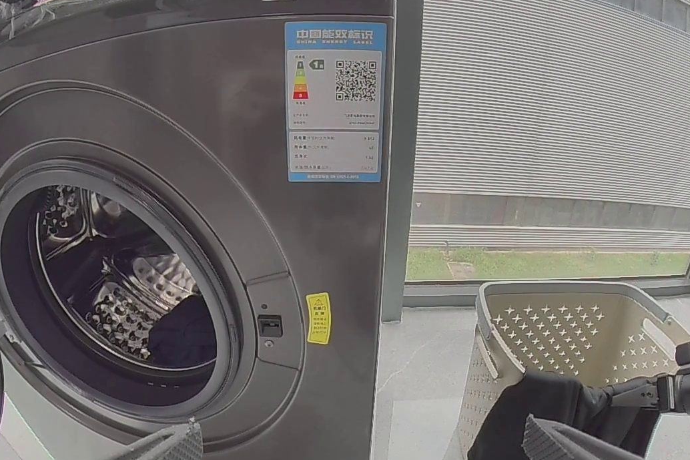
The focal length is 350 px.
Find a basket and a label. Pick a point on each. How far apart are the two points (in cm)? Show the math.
Basket: at (603, 334), depth ≈ 64.3 cm
Label: at (331, 59), depth ≈ 20.9 cm
Offset across the image ≈ 63.1 cm
Depth offset = 64.3 - 20.9 = 43.4 cm
Straight-line distance = sqrt(offset across the image^2 + depth offset^2) = sqrt(63.1^2 + 43.4^2) = 76.6 cm
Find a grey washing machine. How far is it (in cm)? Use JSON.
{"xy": [145, 102], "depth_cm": 21.9}
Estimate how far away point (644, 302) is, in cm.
56.3
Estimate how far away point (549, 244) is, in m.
1.17
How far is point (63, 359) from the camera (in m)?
0.36
